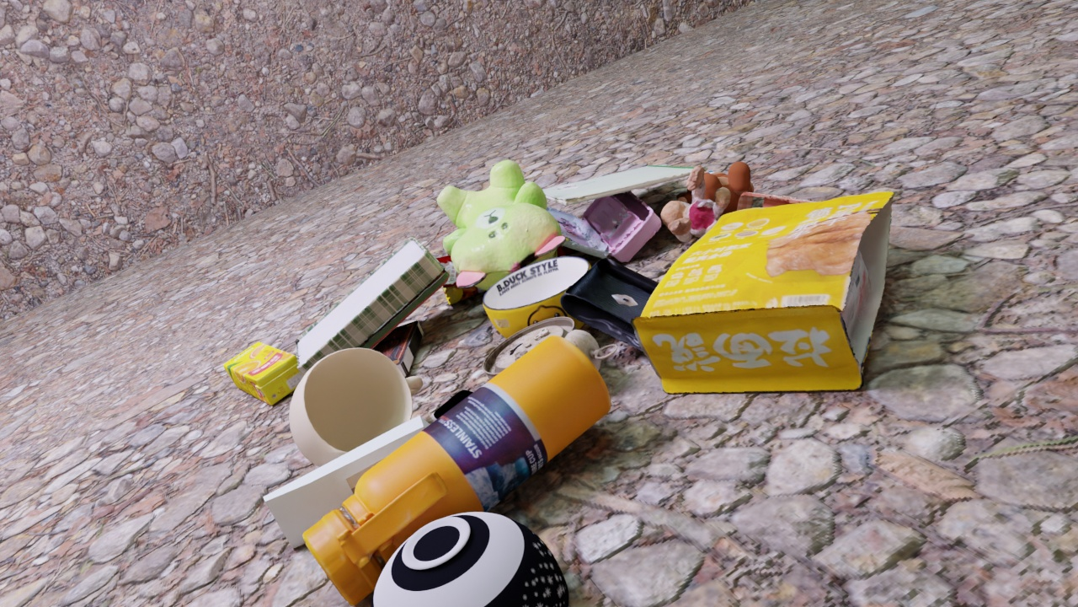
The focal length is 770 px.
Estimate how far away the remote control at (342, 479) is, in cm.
62.6
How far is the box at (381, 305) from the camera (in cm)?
93.5
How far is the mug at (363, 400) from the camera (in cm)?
69.9
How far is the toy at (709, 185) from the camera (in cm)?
99.1
